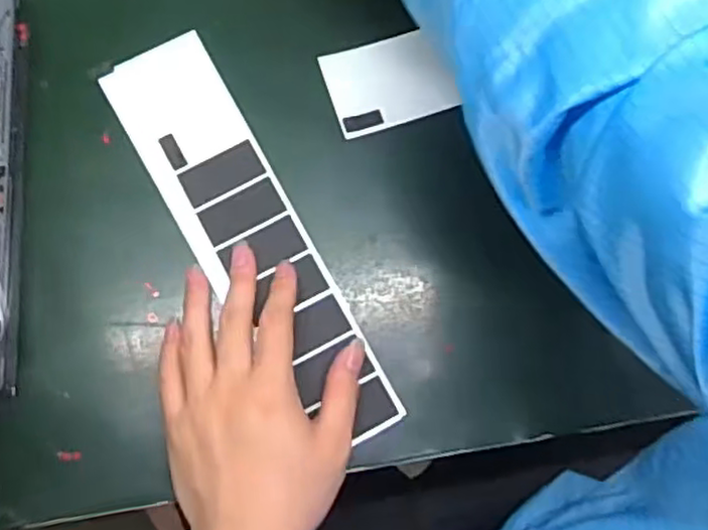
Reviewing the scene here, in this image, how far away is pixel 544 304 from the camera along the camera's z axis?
1.337 ft

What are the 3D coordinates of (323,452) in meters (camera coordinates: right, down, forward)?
(-0.016, 0.095, 0.350)

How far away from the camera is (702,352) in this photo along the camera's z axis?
0.838 feet

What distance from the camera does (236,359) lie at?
1.172 ft

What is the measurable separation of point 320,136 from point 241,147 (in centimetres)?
4.9

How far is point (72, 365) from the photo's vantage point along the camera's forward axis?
375mm

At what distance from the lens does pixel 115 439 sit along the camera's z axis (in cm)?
37.2

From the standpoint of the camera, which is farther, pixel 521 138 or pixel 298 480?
pixel 298 480

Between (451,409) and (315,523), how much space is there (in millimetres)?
102

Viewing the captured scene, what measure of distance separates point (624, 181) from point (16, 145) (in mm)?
316

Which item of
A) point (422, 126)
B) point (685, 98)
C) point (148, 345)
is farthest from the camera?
point (422, 126)

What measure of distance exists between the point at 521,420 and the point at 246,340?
0.544 ft

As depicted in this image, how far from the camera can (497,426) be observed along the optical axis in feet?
1.332

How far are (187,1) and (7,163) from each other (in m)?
0.157

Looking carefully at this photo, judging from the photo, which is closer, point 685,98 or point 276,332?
point 685,98

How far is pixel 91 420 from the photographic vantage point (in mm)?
372

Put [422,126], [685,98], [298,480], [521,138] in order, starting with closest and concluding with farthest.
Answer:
1. [685,98]
2. [521,138]
3. [298,480]
4. [422,126]

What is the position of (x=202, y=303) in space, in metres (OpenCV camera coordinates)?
(-0.086, 0.022, 0.382)

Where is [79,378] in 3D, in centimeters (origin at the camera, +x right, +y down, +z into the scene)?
(-15.7, 6.5, 37.4)

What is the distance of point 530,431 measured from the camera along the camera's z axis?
16.08 inches

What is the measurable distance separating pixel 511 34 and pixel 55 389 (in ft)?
0.972

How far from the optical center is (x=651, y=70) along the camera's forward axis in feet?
0.866

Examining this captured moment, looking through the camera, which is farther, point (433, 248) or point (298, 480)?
point (433, 248)
